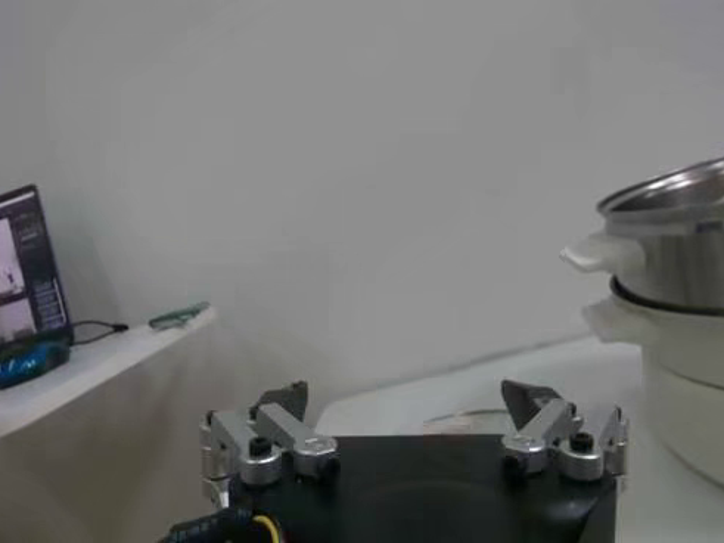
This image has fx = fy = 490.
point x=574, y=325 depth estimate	71.5 cm
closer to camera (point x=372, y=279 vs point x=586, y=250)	point x=586, y=250
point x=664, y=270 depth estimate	33.0 cm
